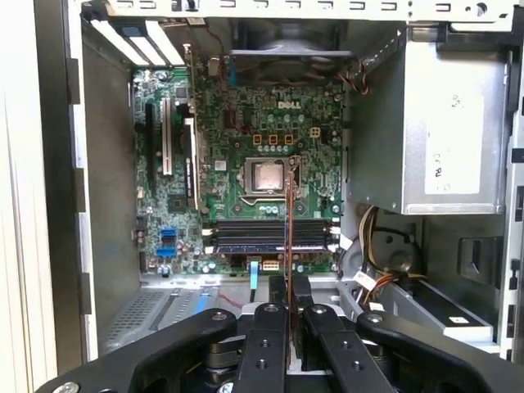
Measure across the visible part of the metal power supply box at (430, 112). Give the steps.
Actual span ≈ 12.8 cm
Edge pixels: (426, 214), (434, 43)
Span in pixels = sqrt((434 - 426)^2 + (214 - 43)^2) = 171 px
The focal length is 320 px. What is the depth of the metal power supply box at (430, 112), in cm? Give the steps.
Depth = focal length * actual span / span in pixels = 320 * 12.8 / 171 = 24.0 cm
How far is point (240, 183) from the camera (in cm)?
38.4
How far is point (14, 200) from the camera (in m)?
0.394
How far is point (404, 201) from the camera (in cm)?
24.9
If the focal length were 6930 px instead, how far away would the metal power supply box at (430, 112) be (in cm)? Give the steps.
Depth = focal length * actual span / span in pixels = 6930 * 12.8 / 171 = 518.7 cm
